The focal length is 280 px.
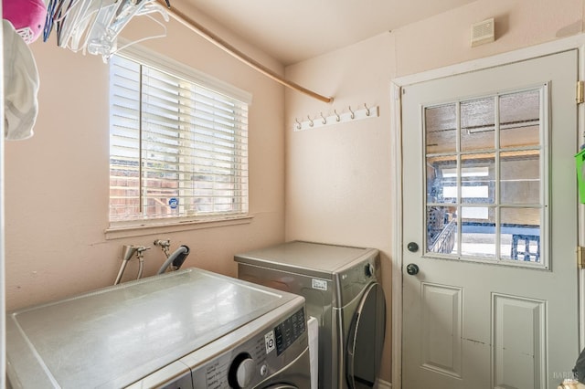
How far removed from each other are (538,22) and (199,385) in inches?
87.5

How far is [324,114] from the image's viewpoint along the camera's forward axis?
222 centimetres

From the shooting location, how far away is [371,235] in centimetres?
202

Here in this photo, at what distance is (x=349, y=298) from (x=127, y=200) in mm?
1249

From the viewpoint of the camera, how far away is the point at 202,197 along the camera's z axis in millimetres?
1774

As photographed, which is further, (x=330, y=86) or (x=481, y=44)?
(x=330, y=86)

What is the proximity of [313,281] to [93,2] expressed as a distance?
4.49 ft

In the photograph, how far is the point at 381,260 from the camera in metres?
1.97

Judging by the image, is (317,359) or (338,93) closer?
(317,359)

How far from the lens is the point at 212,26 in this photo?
1794 millimetres

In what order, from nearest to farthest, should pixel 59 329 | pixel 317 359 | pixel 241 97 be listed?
pixel 59 329 < pixel 317 359 < pixel 241 97

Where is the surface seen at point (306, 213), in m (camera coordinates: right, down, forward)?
(0.12, 0.16, 2.33)

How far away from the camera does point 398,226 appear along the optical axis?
1894 mm

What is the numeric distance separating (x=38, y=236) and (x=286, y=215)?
1638 millimetres

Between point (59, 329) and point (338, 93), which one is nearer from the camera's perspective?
point (59, 329)

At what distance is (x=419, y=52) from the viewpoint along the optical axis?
183cm

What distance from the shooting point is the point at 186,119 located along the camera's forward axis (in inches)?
65.9

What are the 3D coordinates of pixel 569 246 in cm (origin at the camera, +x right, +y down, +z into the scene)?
(141, 26, 142)

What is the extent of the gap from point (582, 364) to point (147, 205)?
202 cm

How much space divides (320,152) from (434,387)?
5.77 ft

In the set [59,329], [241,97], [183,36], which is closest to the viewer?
[59,329]

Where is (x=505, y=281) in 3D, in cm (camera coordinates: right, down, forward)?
(120, 49, 157)

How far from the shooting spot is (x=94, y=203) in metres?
1.28
